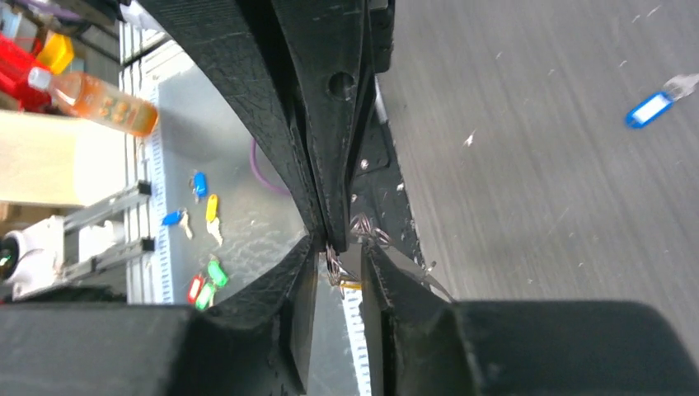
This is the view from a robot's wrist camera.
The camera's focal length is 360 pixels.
1. How much distance separates the camera from the blue-headed key at (651,108)? I need it in centimetres.
38.8 centimetres
2. Find the left/right offset of the blue-headed key at (651,108) relative to the tips of the gripper. I need it in centimetres.
right 34.1 centimetres
